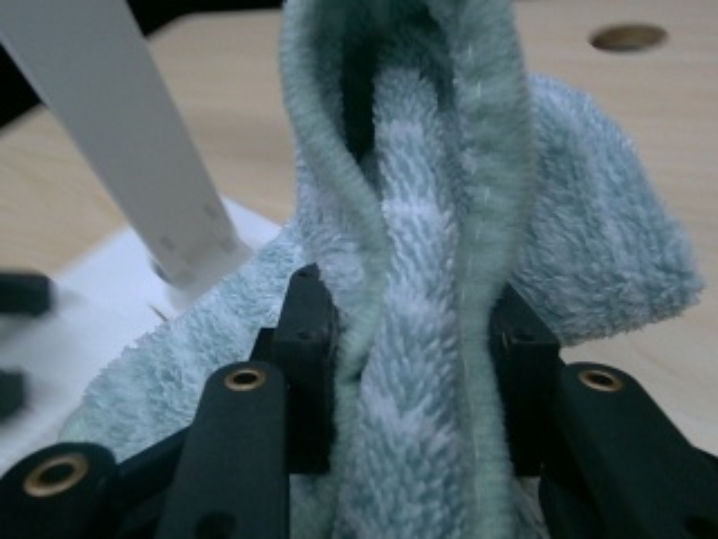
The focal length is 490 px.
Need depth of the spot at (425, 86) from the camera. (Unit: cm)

8.0cm

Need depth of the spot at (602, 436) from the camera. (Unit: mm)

58mm

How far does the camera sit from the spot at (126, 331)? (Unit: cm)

22.9cm

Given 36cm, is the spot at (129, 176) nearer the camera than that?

yes

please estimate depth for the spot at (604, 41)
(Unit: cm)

35.5cm

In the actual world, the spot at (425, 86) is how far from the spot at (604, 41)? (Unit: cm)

35.0cm

